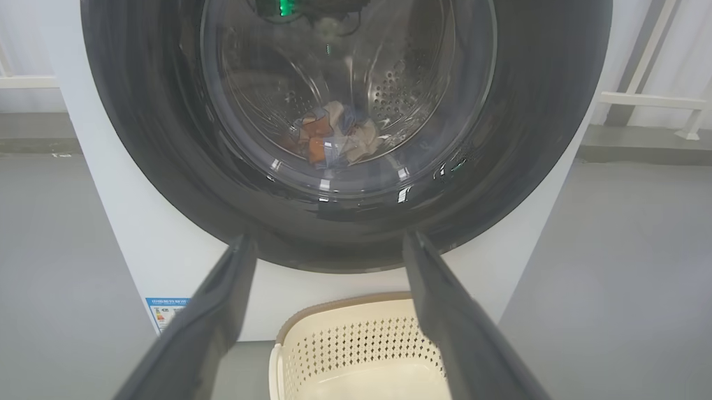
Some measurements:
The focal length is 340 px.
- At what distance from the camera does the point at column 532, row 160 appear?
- 38.2 cm
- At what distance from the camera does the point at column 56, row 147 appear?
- 107.0 cm
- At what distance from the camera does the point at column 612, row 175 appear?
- 130.2 cm
